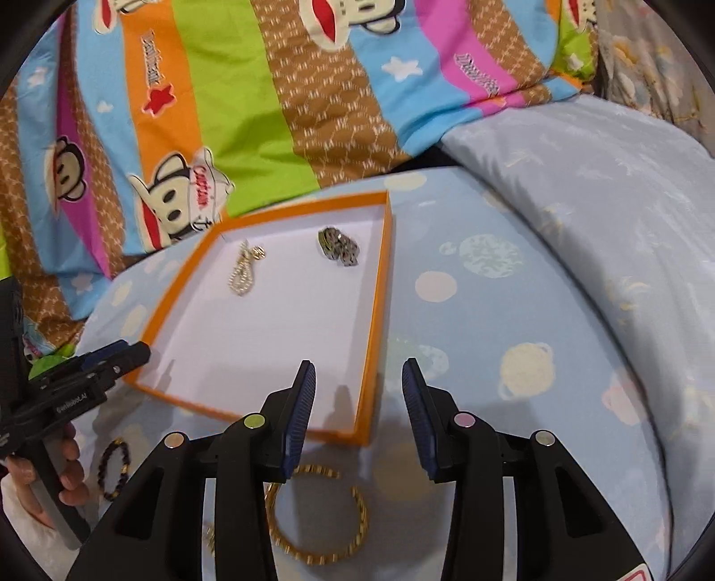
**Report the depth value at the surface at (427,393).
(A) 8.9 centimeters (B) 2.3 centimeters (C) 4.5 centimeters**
(A) 8.9 centimeters

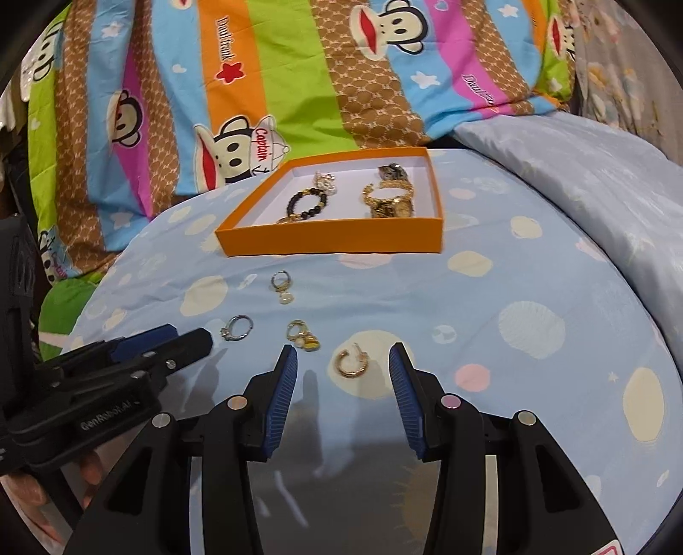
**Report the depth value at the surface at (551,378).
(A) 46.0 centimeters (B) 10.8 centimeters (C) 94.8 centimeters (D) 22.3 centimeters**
(B) 10.8 centimeters

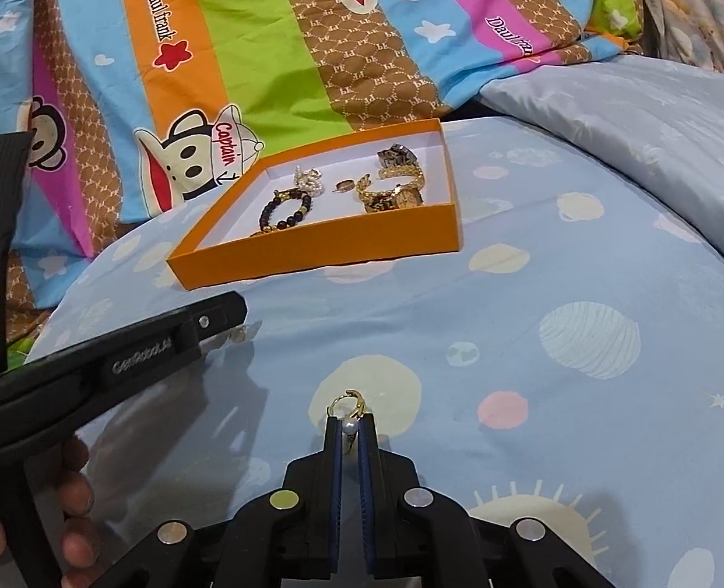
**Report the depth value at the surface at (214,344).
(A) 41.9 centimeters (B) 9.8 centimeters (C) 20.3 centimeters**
(C) 20.3 centimeters

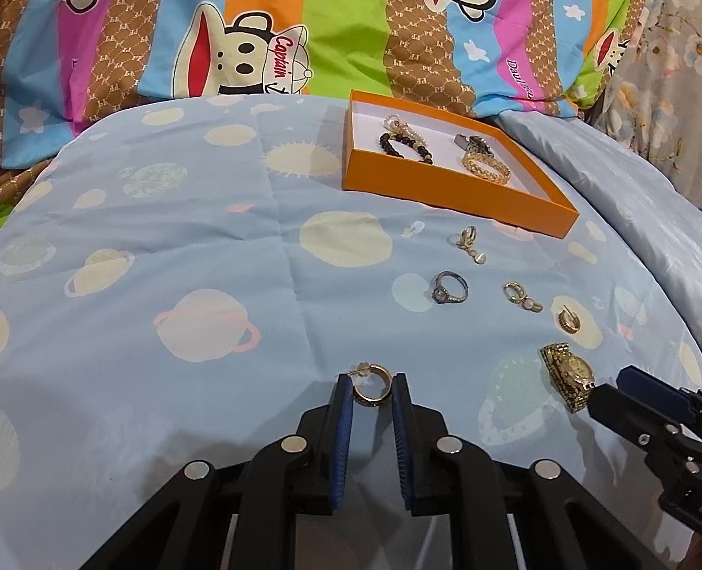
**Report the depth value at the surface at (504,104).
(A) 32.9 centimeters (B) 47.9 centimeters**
(B) 47.9 centimeters

